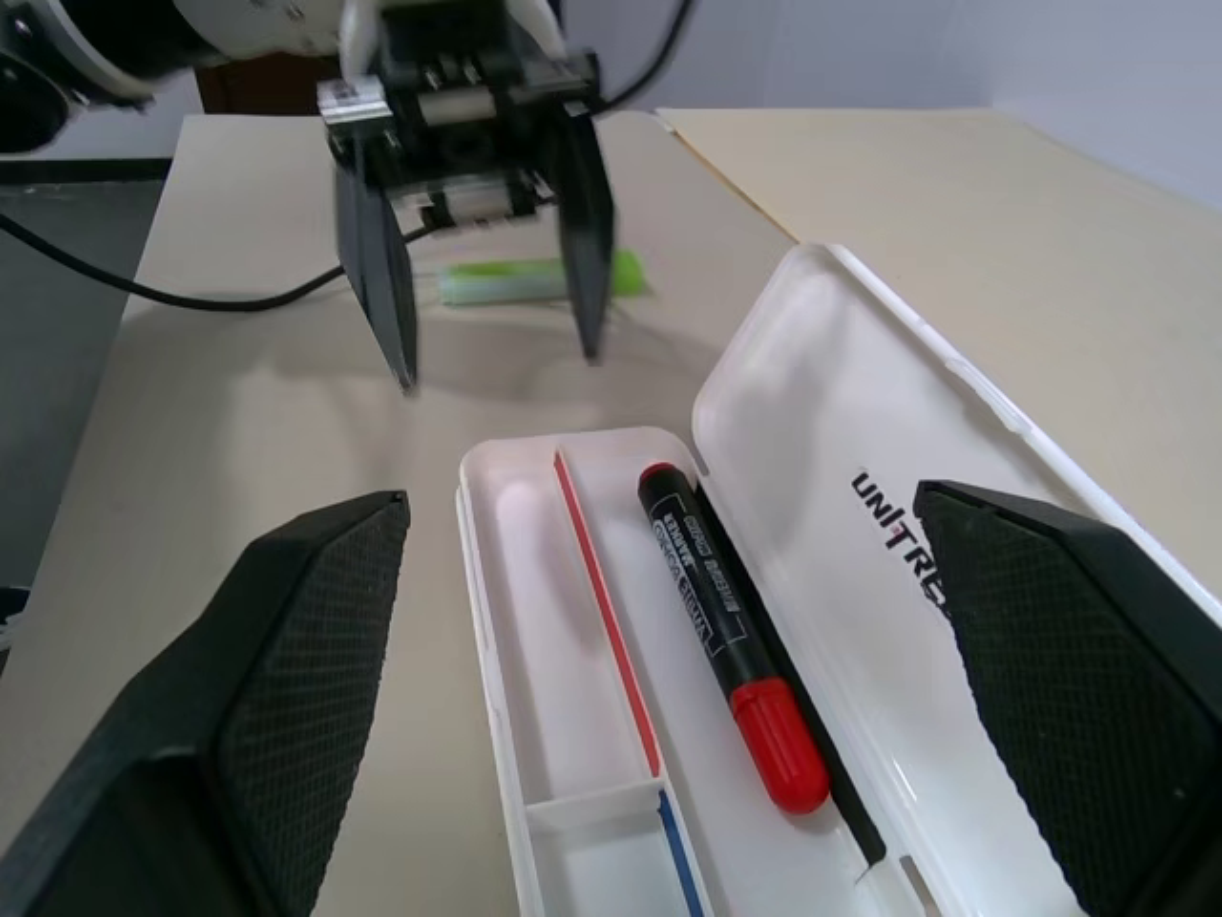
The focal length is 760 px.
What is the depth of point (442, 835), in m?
0.189
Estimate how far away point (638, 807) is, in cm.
19.8
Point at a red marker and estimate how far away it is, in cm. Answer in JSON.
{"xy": [732, 633], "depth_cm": 22.0}
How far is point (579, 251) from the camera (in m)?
0.211
